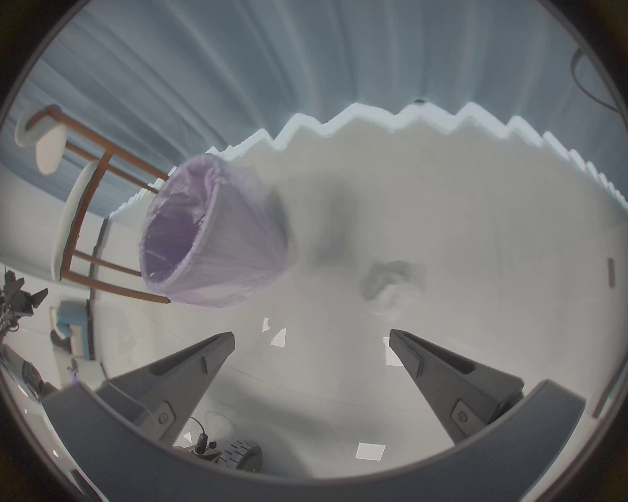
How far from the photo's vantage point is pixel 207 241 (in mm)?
173

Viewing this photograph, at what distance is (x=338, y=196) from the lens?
0.397 m

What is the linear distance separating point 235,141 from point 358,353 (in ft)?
2.590

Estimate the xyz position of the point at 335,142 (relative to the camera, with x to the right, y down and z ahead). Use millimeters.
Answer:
(63, -313, 433)

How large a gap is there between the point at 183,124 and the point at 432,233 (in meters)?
0.918

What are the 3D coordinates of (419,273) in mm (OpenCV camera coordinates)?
(206, 43, 294)

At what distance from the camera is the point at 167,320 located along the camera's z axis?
20.23 inches

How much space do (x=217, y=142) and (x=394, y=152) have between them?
2.070 feet

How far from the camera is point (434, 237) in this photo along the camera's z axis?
298 millimetres

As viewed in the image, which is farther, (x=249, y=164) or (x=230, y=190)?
(x=249, y=164)

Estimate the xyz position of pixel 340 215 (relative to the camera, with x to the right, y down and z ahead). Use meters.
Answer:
(0.062, -0.082, 0.383)

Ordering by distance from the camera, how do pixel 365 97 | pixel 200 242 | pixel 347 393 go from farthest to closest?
pixel 365 97
pixel 347 393
pixel 200 242

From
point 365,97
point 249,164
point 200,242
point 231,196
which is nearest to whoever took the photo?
point 200,242

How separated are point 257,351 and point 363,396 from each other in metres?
0.261

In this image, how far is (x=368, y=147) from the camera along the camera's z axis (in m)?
0.396

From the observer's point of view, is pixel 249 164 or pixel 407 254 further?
pixel 249 164

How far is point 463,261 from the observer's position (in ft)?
0.875

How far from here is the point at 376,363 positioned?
281mm

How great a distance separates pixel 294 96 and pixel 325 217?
43.4 centimetres

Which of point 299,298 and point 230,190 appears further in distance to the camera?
point 299,298

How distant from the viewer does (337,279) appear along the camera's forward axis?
346 millimetres

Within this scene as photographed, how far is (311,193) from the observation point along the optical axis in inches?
16.71

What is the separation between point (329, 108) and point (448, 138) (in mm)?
349
